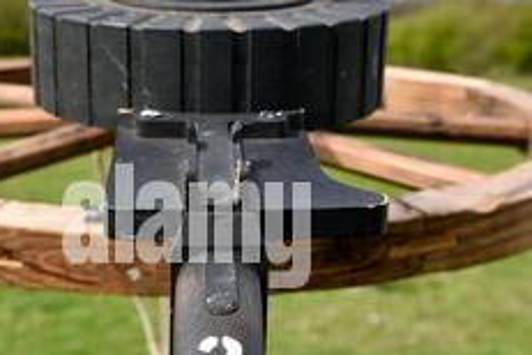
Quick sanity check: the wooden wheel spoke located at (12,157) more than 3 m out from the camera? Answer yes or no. No.
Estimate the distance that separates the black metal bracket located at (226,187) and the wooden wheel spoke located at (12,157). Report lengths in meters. That's roughly 0.406 m.
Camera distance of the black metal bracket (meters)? Approximately 0.851 m.
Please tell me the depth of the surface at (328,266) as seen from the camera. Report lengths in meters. Maybe 0.943 m.
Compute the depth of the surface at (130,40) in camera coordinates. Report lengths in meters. Estimated at 0.978 m.
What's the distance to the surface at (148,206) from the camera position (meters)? The camera is 0.851 m from the surface at (148,206).
